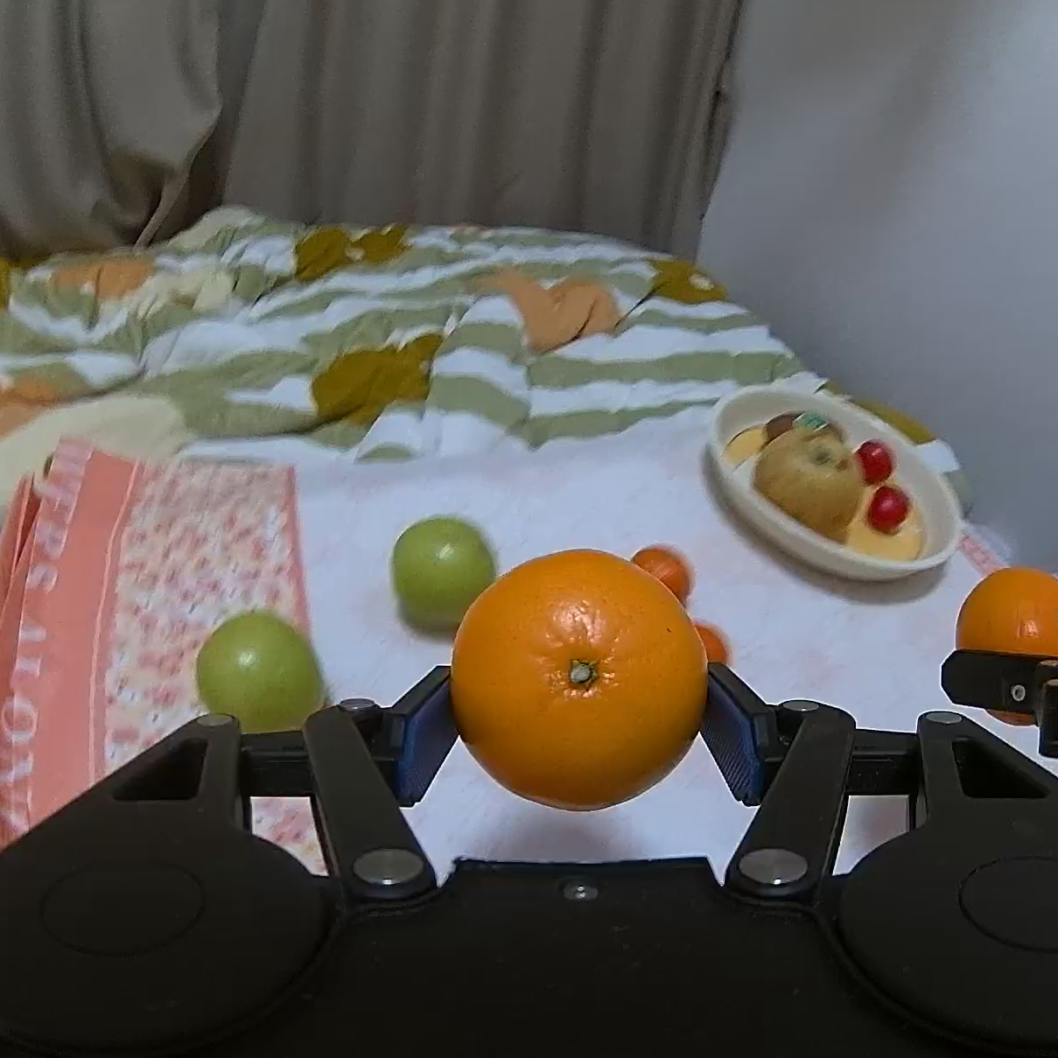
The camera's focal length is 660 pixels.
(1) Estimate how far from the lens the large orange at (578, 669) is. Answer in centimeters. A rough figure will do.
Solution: approx. 12 centimeters
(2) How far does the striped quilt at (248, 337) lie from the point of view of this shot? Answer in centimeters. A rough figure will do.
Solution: approx. 76 centimeters
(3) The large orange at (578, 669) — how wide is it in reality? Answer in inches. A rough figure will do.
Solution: approx. 2 inches
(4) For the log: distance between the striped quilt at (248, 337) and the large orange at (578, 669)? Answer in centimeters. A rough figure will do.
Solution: approx. 83 centimeters
